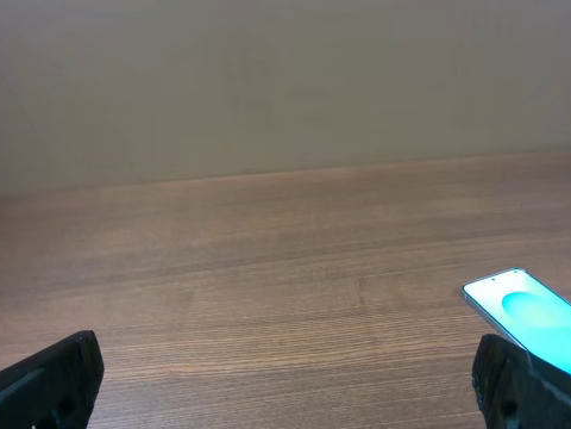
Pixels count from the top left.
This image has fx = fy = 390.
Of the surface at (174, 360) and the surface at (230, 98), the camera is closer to the surface at (174, 360).
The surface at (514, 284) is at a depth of 337 millimeters.
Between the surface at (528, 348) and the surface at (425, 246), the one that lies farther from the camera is the surface at (425, 246).
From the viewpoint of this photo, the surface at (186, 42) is 514 millimeters away.
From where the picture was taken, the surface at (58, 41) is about 504 millimeters away.
